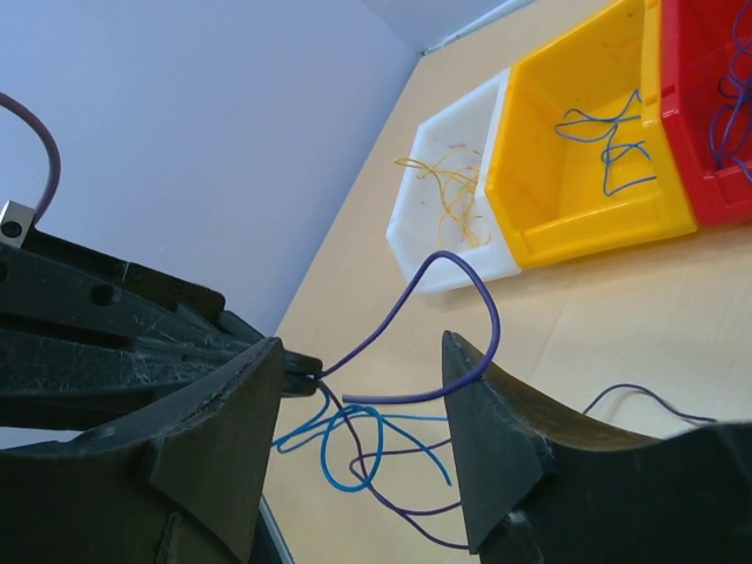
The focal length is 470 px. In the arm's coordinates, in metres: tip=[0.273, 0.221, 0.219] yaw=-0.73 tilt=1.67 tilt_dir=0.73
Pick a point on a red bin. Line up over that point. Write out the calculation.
Red bin: at (698, 49)
Where the gripper would land: (655, 509)
Offset right in the picture ≈ 0.157 m
Offset up in the picture ≈ 0.201 m
Picture right, in the arm's axes = (cos(yaw), sin(yaw)) = (cos(-0.73), sin(-0.73)) = (0.745, -0.667)
Picture up, in the arm's axes = (-sin(yaw), cos(yaw)) = (0.667, 0.745)
Move = offset right · picture right + offset up · picture up = 0.157 · (0.745, -0.667) + 0.201 · (0.667, 0.745) = (0.251, 0.045) m
Target = tip + move = (0.273, 0.221) + (0.251, 0.045) = (0.524, 0.266) m
Distance to move = √(0.251² + 0.045²) = 0.255 m
Lined up already (within 0.02 m)? 0.255 ≥ 0.02, so no
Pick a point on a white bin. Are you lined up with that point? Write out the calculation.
White bin: at (465, 123)
Where the gripper would land: (655, 509)
Offset right in the picture ≈ 0.008 m, ignoring height (the point only appears left of the landing spot because of the viewpoint)
Offset up in the picture ≈ 0.342 m
Picture right, in the arm's axes = (cos(yaw), sin(yaw)) = (cos(-0.73), sin(-0.73)) = (0.745, -0.667)
Picture up, in the arm's axes = (-sin(yaw), cos(yaw)) = (0.667, 0.745)
Move = offset right · picture right + offset up · picture up = 0.008 · (0.745, -0.667) + 0.342 · (0.667, 0.745) = (0.234, 0.249) m
Target = tip + move = (0.273, 0.221) + (0.234, 0.249) = (0.507, 0.470) m
Distance to move = √(0.234² + 0.249²) = 0.342 m
Lined up (within 0.02 m)? 0.342 ≥ 0.02, so no
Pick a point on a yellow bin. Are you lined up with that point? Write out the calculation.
Yellow bin: at (565, 200)
Where the gripper would land: (655, 509)
Offset right in the picture ≈ 0.040 m, ignoring height (the point only appears left of the landing spot because of the viewpoint)
Offset up in the picture ≈ 0.227 m
Picture right, in the arm's axes = (cos(yaw), sin(yaw)) = (cos(-0.73), sin(-0.73)) = (0.745, -0.667)
Picture up, in the arm's axes = (-sin(yaw), cos(yaw)) = (0.667, 0.745)
Move = offset right · picture right + offset up · picture up = 0.040 · (0.745, -0.667) + 0.227 · (0.667, 0.745) = (0.181, 0.142) m
Target = tip + move = (0.273, 0.221) + (0.181, 0.142) = (0.454, 0.363) m
Distance to move = √(0.181² + 0.142²) = 0.230 m
Lined up (within 0.02 m)? 0.230 ≥ 0.02, so no
